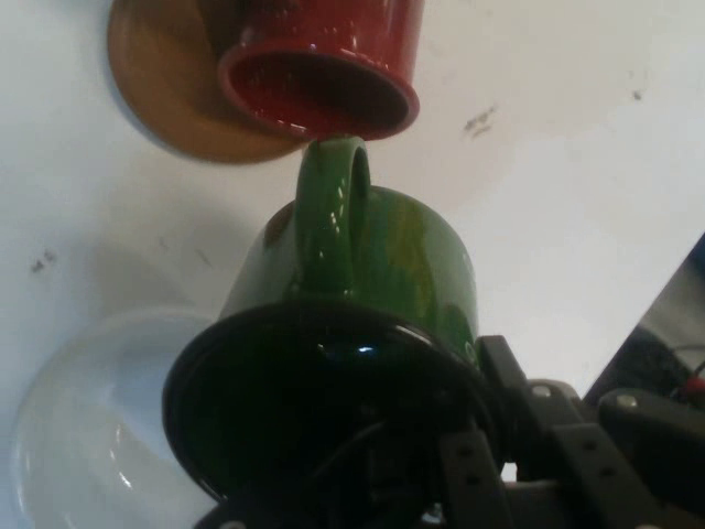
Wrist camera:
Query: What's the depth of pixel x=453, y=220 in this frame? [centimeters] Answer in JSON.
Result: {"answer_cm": 40.7}
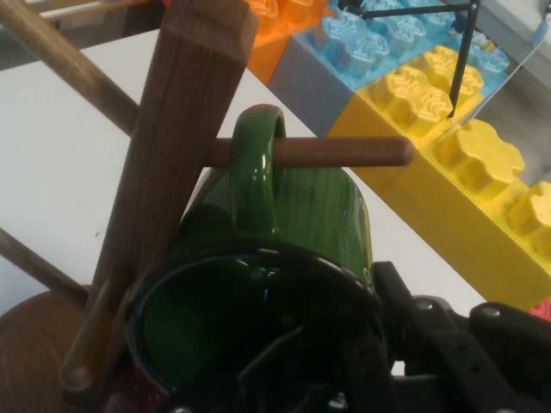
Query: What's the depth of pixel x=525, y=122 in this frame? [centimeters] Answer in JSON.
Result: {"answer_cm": 181.5}
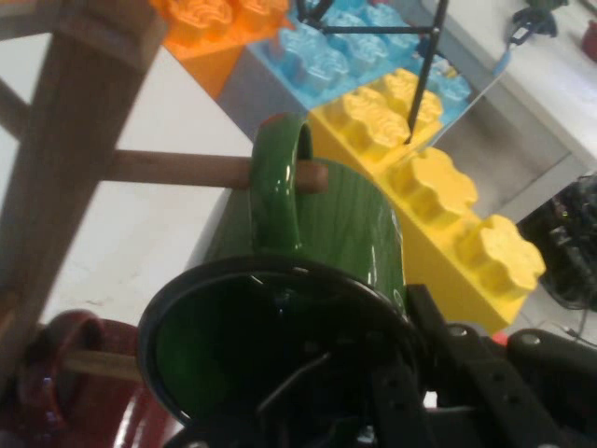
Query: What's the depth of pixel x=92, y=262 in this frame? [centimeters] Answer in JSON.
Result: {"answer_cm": 44.1}
